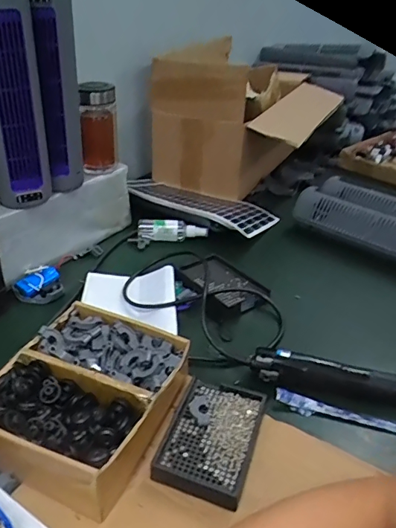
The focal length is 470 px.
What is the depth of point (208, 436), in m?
0.497
